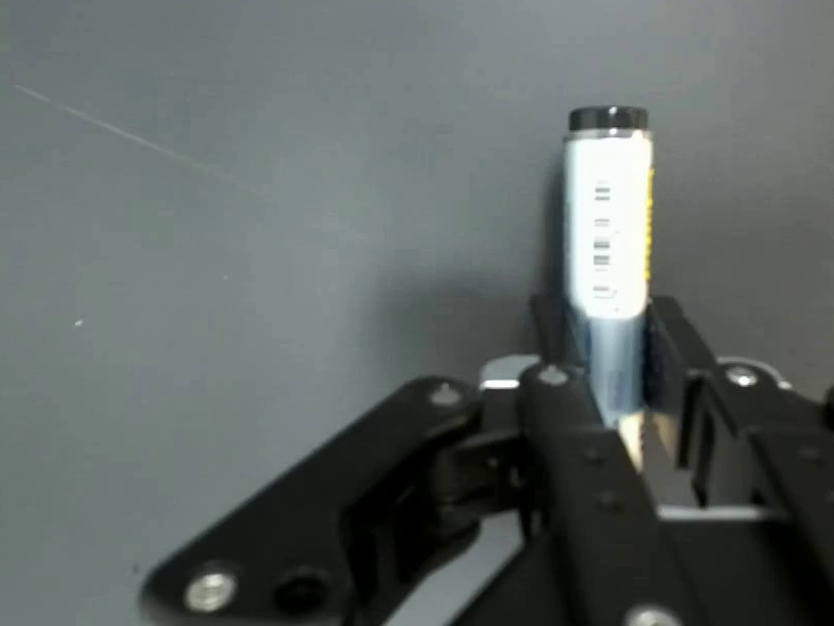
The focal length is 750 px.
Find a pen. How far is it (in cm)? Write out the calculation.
Pixel: (608, 217)
Edges: (562, 264), (650, 266)
Apparent size = sqrt((650 - 562)**2 + (266 - 264)**2) = 88 px
Physical size ~ 1.9 cm
Depth = focal length * physical size / apparent size = 750 * 1.9 / 88 = 16.2 cm
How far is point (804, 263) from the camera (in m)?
0.19
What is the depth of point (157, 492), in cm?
21.0
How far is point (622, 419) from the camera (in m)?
0.16
